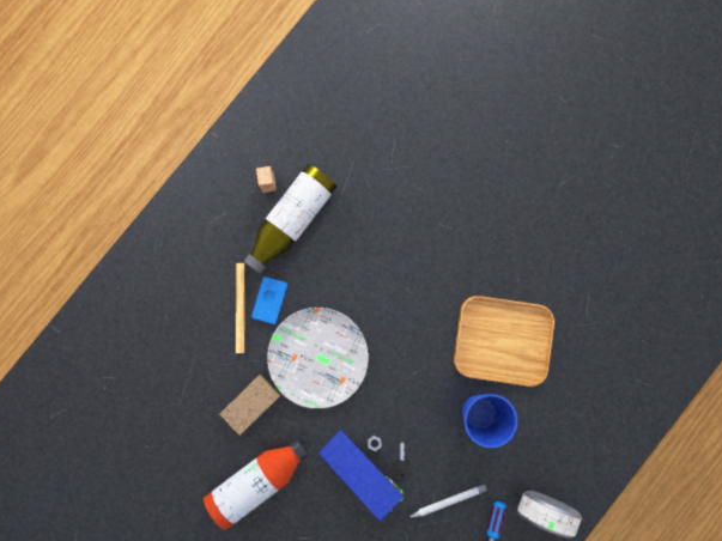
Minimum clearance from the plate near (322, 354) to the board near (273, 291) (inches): 0.3
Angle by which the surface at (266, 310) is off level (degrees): 0
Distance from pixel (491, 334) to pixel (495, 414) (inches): 4.7
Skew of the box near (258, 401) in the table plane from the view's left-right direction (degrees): 44
